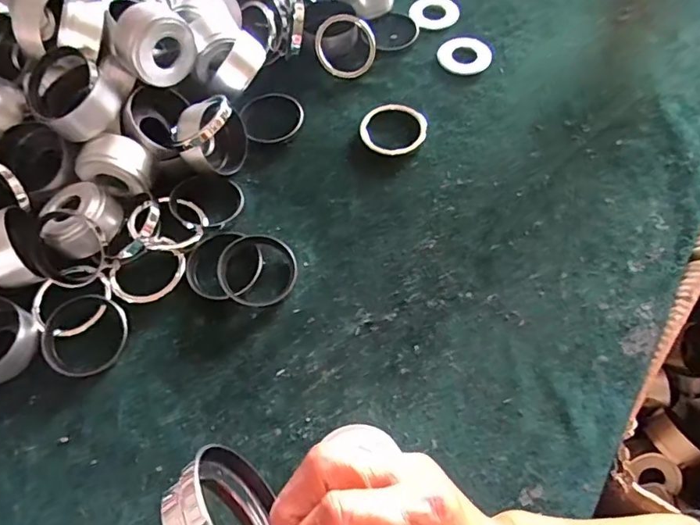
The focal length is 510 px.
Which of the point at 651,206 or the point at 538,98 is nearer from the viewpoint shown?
the point at 651,206

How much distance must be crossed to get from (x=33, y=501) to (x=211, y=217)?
263 millimetres

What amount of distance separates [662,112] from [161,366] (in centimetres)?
54.5

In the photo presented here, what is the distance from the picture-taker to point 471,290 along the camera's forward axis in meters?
0.439

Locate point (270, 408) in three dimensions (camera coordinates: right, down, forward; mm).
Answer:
(-63, 115, 401)

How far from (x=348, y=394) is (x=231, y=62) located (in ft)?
1.127

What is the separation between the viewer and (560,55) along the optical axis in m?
0.573

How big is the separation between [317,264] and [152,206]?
0.505 ft

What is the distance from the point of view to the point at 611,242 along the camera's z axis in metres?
0.454

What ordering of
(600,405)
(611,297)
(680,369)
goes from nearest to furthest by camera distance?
(600,405), (611,297), (680,369)

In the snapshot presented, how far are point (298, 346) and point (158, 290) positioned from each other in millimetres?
140

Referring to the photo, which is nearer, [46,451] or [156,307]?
[46,451]

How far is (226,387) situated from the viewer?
41.3cm

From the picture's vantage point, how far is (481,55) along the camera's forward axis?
56.3 cm

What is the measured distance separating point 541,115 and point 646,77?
0.447 feet

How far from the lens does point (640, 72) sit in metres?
0.560

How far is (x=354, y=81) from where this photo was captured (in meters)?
0.570

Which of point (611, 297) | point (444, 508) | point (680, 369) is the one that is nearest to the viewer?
point (444, 508)

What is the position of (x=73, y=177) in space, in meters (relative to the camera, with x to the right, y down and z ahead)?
(-0.256, -0.078, 0.472)

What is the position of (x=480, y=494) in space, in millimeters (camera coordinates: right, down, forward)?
(94, 167, 366)

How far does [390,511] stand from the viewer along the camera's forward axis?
211 millimetres

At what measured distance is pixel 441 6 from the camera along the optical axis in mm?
601

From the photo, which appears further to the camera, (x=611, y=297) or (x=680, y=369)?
(x=680, y=369)
